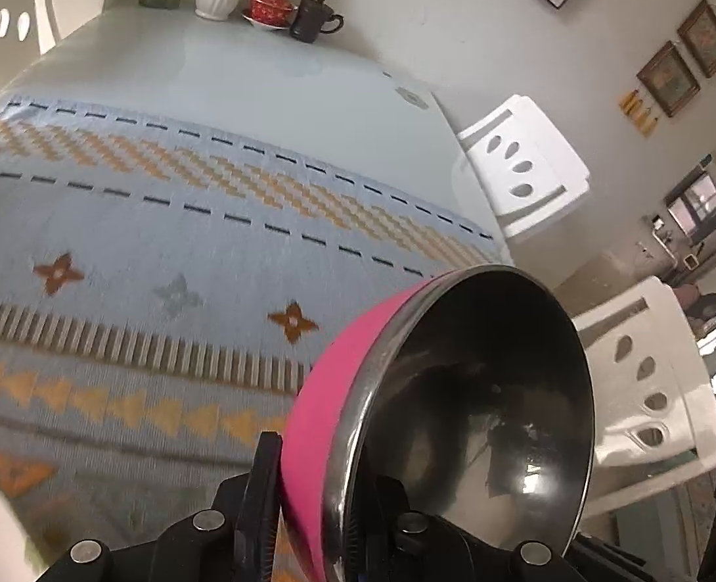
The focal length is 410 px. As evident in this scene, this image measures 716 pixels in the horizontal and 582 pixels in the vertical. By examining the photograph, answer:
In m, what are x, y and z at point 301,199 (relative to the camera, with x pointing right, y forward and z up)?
(-0.060, 0.431, 0.100)

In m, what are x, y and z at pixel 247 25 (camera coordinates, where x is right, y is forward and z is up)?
(-0.215, 0.717, 0.584)

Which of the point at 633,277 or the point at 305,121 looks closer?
the point at 305,121

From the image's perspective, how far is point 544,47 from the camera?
2.867ft

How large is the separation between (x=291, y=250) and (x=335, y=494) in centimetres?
32.0

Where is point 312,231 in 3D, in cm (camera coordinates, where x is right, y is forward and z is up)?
(-4.6, 41.0, 6.2)

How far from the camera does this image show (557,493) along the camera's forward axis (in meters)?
0.133

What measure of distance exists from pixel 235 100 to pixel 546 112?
3.154 ft

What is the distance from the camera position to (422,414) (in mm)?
158

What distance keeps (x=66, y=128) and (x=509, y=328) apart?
456 mm

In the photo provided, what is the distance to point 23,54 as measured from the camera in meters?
0.404

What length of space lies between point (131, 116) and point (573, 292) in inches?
111.43

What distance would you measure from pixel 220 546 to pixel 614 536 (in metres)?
2.219

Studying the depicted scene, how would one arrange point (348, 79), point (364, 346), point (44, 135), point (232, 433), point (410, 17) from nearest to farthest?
point (364, 346), point (232, 433), point (44, 135), point (348, 79), point (410, 17)

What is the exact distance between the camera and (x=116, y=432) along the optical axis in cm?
21.2

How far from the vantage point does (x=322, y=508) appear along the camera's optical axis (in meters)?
0.075

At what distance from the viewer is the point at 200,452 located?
0.234 metres

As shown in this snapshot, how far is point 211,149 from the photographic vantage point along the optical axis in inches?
16.23

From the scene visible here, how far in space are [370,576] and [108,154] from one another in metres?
0.423

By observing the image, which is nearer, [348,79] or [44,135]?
[44,135]

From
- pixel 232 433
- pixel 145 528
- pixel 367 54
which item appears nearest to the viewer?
pixel 145 528

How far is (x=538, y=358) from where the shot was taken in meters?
0.145

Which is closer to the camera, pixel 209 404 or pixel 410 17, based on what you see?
pixel 209 404
